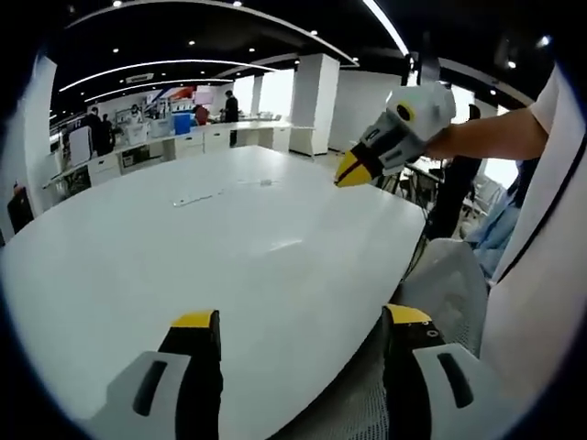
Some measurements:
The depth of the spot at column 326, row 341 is 24.1 centimetres.
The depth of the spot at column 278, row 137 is 305.8 centimetres.
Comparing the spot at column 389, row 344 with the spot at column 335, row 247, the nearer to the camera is the spot at column 389, row 344.
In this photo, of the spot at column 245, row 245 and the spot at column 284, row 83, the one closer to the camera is the spot at column 245, row 245.
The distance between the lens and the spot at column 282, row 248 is 41.0 centimetres.
